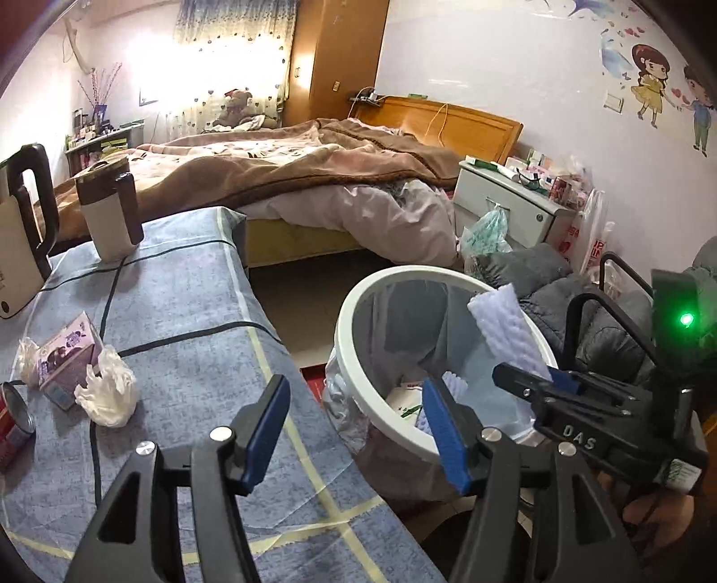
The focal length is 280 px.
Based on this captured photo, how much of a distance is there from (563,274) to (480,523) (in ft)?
2.387

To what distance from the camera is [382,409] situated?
0.587ft

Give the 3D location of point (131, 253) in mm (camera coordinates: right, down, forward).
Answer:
(-306, -75, 279)

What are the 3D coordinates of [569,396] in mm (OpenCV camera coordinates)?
(121, 50, 115)

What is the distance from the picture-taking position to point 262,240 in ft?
2.338

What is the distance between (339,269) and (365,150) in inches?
20.32

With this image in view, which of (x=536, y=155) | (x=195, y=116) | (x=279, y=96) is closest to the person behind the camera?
(x=536, y=155)

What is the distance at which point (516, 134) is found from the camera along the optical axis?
0.900 m

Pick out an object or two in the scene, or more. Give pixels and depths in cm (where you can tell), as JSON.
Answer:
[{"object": "crumpled tissue", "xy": [108, 390]}, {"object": "bed", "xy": [291, 180], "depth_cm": 66.0}, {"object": "red can", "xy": [14, 422]}, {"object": "kettle", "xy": [23, 233]}, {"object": "brown-and-white mug", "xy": [112, 211]}, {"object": "bin", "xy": [354, 310], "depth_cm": 24.9}]

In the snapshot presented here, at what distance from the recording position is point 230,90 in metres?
1.800

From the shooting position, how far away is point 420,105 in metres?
1.332

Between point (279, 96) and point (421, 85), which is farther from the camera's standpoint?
point (279, 96)

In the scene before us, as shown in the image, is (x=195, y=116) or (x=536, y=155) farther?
(x=195, y=116)

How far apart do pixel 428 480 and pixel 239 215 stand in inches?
19.51

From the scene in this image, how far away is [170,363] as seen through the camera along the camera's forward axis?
0.178 meters

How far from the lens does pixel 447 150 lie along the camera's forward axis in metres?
1.079

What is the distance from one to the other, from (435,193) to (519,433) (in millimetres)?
897

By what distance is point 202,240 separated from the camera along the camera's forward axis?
0.315 meters
